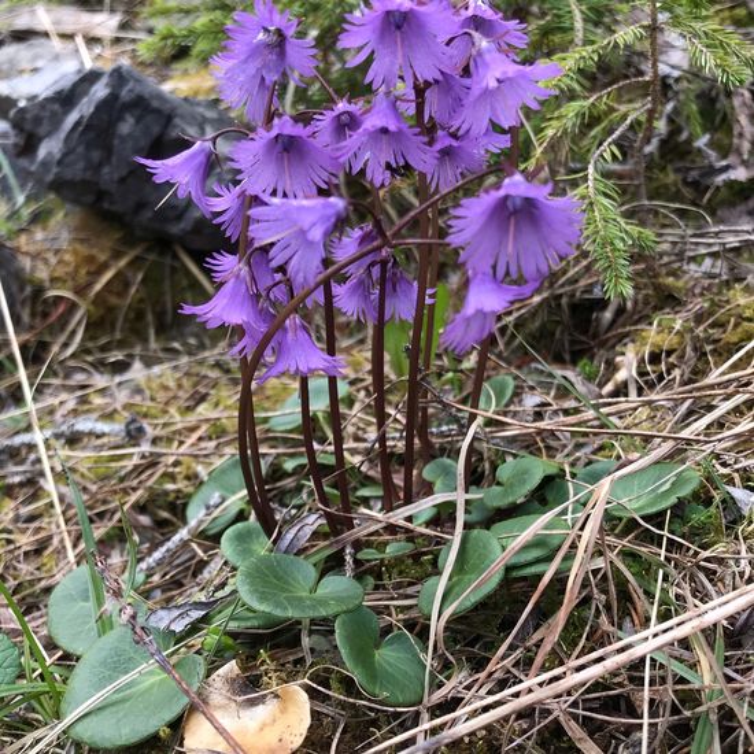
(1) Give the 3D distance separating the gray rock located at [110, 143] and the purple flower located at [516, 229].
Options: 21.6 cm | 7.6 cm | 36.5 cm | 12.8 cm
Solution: 21.6 cm
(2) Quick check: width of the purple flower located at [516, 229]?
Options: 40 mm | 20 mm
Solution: 20 mm
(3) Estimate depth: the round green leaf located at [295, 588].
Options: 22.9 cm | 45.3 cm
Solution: 22.9 cm
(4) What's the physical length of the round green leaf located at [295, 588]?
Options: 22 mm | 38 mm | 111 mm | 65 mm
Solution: 22 mm
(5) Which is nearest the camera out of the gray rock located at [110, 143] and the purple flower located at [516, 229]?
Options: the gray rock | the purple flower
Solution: the purple flower
